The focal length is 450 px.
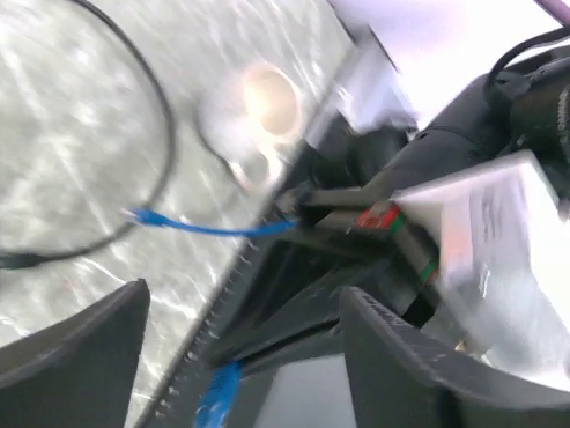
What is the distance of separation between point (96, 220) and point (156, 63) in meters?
0.179

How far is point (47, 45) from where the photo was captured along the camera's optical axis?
0.393 metres

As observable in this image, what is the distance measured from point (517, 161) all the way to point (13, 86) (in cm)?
38.5

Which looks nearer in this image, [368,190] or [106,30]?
[368,190]

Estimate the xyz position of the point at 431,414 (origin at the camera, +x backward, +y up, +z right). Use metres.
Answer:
(-0.067, -0.030, 0.022)

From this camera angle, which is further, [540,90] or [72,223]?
[72,223]

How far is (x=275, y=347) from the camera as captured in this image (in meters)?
0.212

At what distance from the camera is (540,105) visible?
0.606ft

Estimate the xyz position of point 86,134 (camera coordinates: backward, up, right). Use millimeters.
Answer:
(-406, 72, -181)

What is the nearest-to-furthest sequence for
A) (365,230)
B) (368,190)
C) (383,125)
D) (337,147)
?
(365,230), (368,190), (383,125), (337,147)

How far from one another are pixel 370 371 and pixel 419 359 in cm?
2.4

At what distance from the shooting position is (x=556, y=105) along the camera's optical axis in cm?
17.7

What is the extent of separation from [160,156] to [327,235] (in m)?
0.302

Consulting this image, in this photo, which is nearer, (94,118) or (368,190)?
(368,190)

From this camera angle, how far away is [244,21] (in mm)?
566

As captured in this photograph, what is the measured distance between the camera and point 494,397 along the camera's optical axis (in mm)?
60

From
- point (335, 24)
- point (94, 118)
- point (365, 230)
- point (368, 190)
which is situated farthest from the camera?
point (335, 24)

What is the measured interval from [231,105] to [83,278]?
0.209 m

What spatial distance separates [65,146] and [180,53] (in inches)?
6.78

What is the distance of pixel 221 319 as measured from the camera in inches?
18.89

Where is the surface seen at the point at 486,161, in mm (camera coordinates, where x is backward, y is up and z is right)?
(-208, 23, 90)

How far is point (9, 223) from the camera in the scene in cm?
35.1

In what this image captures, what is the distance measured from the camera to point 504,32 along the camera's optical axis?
685mm
